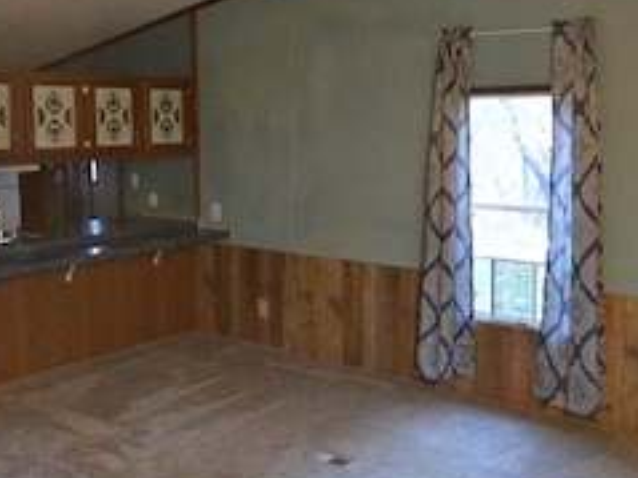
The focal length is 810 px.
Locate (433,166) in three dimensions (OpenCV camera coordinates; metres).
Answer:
(0.64, -0.42, 4.77)

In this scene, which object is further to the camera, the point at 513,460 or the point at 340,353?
the point at 340,353

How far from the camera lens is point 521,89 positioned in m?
4.50

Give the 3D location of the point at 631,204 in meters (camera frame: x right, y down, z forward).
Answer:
(1.55, -0.19, 4.31)

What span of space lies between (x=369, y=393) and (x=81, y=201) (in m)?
3.05

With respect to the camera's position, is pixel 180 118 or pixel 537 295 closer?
pixel 537 295

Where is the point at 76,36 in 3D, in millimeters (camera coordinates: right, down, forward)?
(-1774, -1475, 5643)

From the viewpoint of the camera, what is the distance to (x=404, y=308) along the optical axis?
5123 millimetres

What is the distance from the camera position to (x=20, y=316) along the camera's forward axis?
4.95 meters

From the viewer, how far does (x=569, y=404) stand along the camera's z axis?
4.48 m

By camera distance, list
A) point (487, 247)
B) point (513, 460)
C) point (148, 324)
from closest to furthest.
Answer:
point (513, 460), point (487, 247), point (148, 324)

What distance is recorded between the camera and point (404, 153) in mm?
4997

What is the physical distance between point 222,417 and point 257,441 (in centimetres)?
38

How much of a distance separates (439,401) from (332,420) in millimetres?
700

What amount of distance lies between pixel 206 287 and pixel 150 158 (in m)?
1.07

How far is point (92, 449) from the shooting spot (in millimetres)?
3941

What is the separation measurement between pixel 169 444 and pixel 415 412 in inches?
54.6

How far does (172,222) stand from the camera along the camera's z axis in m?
6.06

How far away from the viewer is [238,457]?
3.91 meters

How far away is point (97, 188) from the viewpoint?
6.51m

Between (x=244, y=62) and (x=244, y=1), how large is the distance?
0.43 metres

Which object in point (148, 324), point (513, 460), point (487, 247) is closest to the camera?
point (513, 460)
